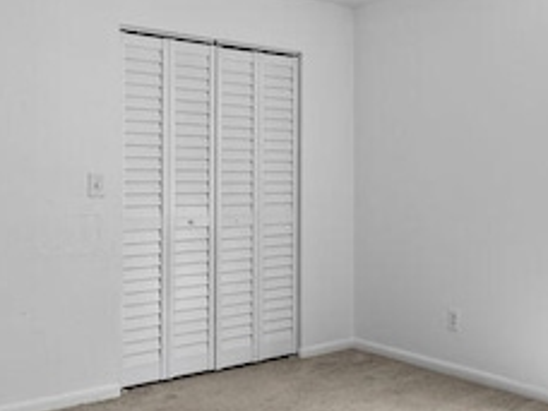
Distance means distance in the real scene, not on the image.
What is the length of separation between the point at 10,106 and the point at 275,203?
166cm

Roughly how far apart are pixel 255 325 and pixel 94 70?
1810 mm

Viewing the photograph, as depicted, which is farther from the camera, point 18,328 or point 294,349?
point 294,349

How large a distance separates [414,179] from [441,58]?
0.76 meters

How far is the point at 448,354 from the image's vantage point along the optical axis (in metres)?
4.34

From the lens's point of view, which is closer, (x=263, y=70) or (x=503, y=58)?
(x=503, y=58)

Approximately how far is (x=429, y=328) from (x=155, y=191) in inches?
72.0

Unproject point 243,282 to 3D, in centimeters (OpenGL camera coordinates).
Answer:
(-16, -48, -471)

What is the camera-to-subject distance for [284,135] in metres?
4.86

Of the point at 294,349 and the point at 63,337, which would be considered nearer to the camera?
the point at 63,337

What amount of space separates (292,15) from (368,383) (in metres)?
2.37

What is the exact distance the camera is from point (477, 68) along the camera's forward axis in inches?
162

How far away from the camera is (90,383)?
4.15 metres

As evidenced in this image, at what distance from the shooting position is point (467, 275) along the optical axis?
4.19 meters

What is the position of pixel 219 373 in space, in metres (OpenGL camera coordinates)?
(-0.29, -1.01, -4.56)

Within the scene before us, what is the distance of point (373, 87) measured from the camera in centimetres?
491

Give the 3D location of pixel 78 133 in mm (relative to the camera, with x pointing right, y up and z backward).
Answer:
(-997, 383, -4099)

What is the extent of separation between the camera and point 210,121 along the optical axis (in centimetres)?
456

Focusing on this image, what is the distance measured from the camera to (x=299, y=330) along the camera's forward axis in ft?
16.1

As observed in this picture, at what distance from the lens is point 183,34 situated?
14.5 feet

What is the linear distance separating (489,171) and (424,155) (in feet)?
1.78
